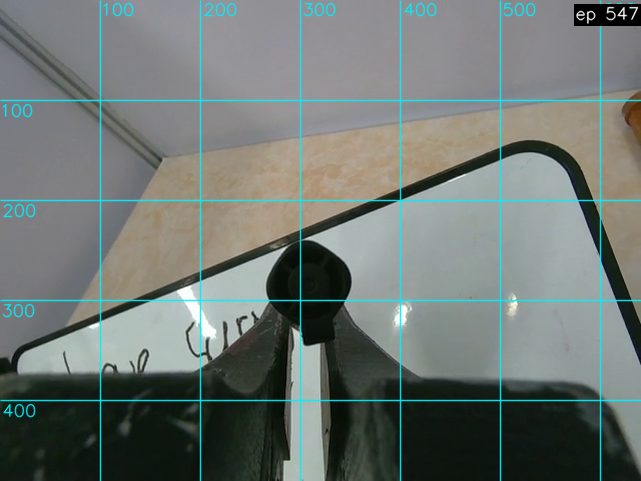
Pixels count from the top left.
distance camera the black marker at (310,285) about 84 mm
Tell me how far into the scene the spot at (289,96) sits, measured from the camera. about 606 mm
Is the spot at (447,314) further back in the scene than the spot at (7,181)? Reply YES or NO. NO
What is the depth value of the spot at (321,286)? about 84 mm
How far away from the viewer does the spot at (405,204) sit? about 207 mm
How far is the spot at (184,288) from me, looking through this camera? about 251 mm
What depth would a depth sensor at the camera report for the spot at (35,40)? about 673 mm
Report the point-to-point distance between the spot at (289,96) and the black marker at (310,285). about 575 mm
